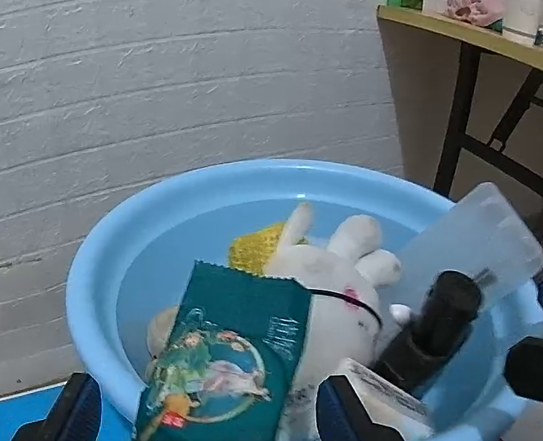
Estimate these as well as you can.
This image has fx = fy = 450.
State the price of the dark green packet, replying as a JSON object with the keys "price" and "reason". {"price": null, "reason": "The photo does not show what the packet cost, so I can't tell."}
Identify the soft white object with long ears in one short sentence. It is a plush rabbit toy.
Depth to the light blue basin @ x=102, y=253, please. Use mm. 228
How distant is the dark green snack packet @ x=222, y=381 from the white plush rabbit @ x=339, y=275 in mm? 80
Give the depth of the spot at pixel x=304, y=215 relative to the camera. Use mm. 217
I want to know how far the white plush rabbit @ x=339, y=275 is from the camera. Use mm. 197
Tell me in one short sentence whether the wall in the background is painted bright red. No, the wall is a pale grey.
